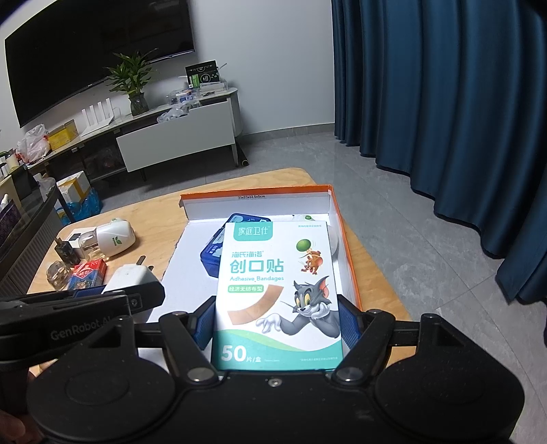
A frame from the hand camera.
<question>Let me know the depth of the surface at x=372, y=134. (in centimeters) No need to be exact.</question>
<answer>131 cm</answer>
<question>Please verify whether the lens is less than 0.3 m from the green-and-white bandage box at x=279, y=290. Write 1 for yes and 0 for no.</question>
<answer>1</answer>
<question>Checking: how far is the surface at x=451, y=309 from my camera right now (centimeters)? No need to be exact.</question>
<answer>62 cm</answer>
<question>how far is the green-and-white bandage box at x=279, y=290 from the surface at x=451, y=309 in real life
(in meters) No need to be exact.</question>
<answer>0.75 m</answer>
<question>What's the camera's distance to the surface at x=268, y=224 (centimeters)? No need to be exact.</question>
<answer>16 cm</answer>
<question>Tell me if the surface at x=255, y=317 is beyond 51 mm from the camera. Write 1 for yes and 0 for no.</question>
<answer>1</answer>
